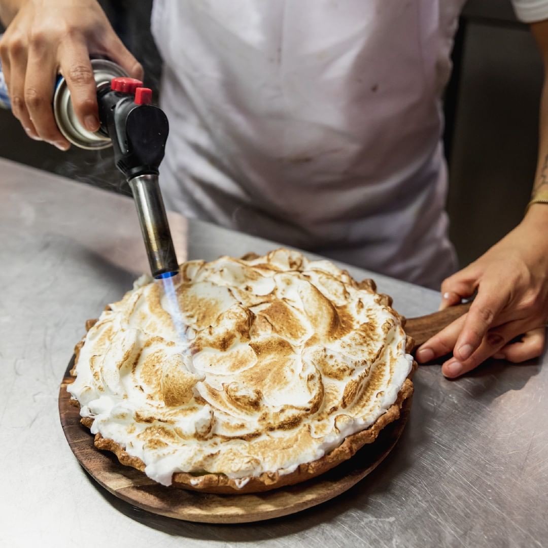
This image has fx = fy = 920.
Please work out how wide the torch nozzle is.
2.0 cm
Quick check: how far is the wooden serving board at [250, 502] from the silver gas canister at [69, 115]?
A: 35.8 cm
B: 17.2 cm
A
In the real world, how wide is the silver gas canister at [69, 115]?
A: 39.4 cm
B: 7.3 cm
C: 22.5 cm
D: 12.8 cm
B
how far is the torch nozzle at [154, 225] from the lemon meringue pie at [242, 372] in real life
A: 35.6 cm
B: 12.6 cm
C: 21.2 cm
B
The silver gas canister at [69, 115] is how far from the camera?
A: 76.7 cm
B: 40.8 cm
A
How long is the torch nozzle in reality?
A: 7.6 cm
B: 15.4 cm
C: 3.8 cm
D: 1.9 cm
A
